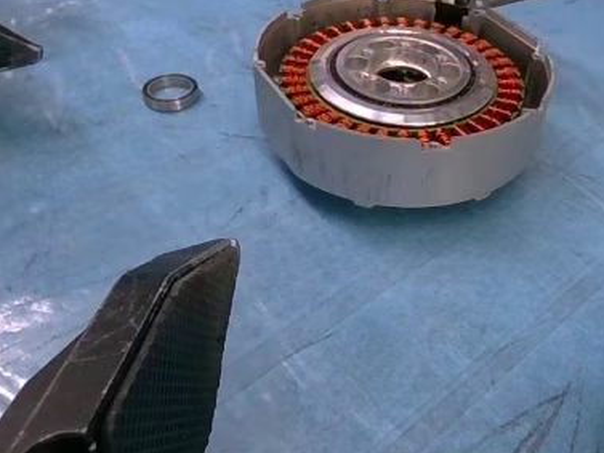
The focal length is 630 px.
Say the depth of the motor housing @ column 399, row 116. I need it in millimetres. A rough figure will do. Close to 183 mm.
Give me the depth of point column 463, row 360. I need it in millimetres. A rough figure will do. Approximately 154 mm.
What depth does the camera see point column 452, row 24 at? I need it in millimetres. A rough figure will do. Looks like 223 mm.
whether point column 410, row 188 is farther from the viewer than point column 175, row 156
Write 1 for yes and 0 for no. 0
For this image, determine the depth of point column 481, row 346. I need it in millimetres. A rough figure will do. It's 156 mm away.
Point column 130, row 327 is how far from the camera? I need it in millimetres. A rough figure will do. Depth: 75 mm.
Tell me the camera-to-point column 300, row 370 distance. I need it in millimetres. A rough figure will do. 155 mm.
